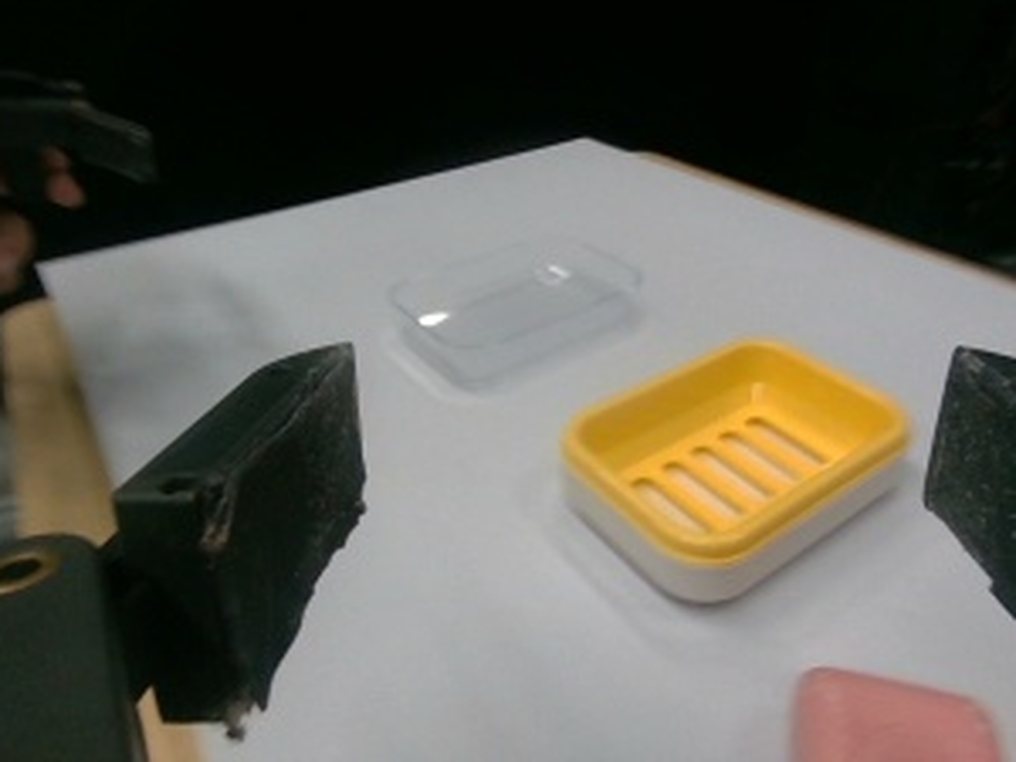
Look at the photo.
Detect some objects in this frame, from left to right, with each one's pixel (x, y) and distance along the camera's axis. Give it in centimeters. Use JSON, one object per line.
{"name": "clear plastic tray", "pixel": [485, 320], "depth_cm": 45.4}
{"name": "yellow soap dish", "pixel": [712, 475], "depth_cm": 31.4}

